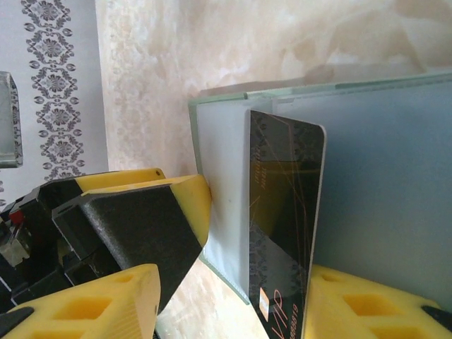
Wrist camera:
### The credit card near (282, 233) is on the left or the right of the end effector?
[a] right
[b] left
[a]

### How far vertically does the credit card near (282, 233) sit from the gripper's forward line, in the gripper's own frame (centimeters)?
1.6 cm up.

